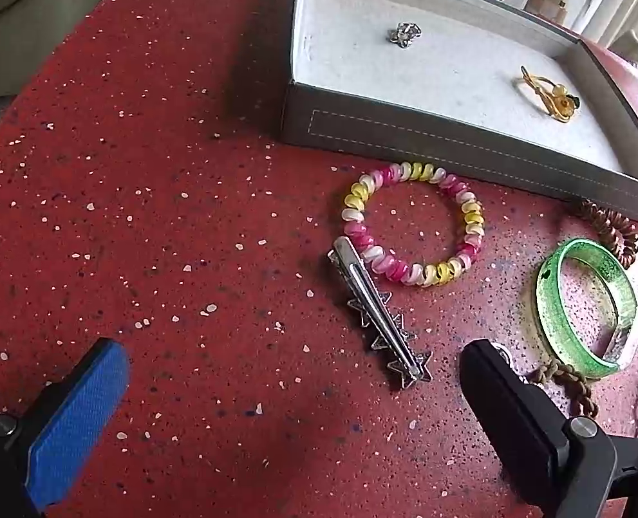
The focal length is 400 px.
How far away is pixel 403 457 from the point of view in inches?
5.10

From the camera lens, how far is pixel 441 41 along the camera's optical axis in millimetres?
271

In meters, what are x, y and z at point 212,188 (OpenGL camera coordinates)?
(-0.046, 0.030, -0.167)

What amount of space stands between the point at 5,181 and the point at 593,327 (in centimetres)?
31.0

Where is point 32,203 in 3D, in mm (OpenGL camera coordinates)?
(-131, 23, -146)

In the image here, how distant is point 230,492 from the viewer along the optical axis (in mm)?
113

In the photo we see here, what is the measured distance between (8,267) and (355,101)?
0.547 feet

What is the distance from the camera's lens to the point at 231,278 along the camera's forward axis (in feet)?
0.490

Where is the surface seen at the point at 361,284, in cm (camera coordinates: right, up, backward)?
(1.6, -1.0, -14.8)

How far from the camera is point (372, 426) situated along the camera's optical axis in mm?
133

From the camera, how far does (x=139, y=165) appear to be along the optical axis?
16.6 cm

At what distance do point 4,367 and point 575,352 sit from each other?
0.780ft

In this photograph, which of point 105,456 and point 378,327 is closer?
point 105,456

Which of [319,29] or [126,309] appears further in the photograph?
[319,29]

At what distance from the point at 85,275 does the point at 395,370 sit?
0.126 m

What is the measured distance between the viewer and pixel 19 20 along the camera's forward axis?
0.537 metres

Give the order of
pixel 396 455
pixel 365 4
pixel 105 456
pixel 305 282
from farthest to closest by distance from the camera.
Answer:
1. pixel 365 4
2. pixel 305 282
3. pixel 396 455
4. pixel 105 456

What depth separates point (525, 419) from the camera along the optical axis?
0.247 ft

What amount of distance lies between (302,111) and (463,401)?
139 millimetres

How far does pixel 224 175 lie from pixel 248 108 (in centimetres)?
4.8

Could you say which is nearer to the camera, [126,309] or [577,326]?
[126,309]

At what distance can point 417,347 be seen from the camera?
15.1 cm

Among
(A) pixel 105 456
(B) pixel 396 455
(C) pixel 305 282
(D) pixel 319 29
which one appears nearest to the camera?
(A) pixel 105 456
